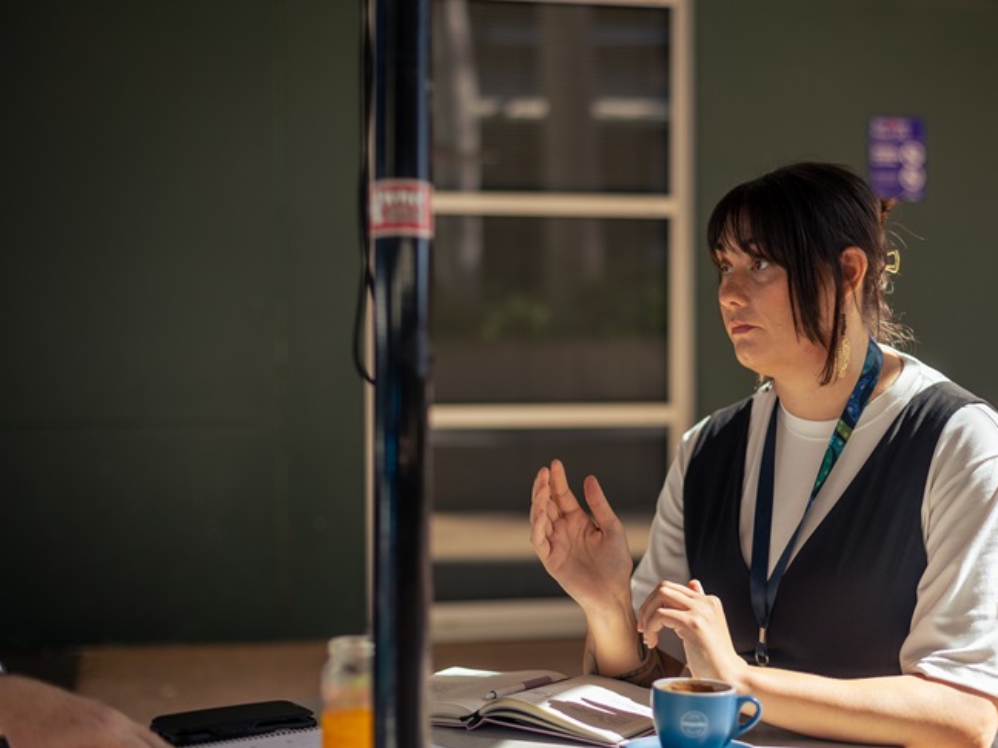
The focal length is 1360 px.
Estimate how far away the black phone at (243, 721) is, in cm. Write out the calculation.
Opposite edges: (156, 733), (312, 710)
True size parallel to the image plane ≈ 17.1 cm
Size in pixels = √((312 - 156)² + (733 - 710)²) = 158 px
Distance = focal length × true size / size in pixels = 1360 × 17.1 / 158 = 147.2 cm
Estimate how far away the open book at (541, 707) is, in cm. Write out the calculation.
Opposite edges: (429, 692), (652, 719)
True size parallel to the image plane ≈ 25.9 cm
Size in pixels = √((652 - 429)² + (719 - 692)²) = 225 px
Distance = focal length × true size / size in pixels = 1360 × 25.9 / 225 = 156.6 cm
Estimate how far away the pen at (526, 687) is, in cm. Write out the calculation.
Opposite edges: (485, 697), (562, 676)
True size parallel to the image plane ≈ 9.5 cm
Size in pixels = √((562 - 485)² + (697 - 676)²) = 80 px
Distance = focal length × true size / size in pixels = 1360 × 9.5 / 80 = 161.5 cm
